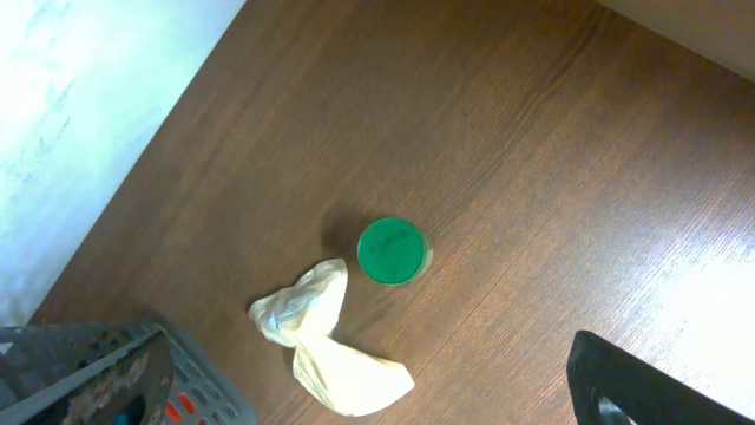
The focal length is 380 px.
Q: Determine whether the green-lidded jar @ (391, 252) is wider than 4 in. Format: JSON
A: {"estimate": false}
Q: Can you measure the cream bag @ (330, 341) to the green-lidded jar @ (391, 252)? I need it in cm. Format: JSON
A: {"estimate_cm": 12}
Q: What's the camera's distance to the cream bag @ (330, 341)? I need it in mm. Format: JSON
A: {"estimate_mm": 399}
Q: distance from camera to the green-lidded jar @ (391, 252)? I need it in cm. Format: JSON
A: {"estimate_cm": 37}
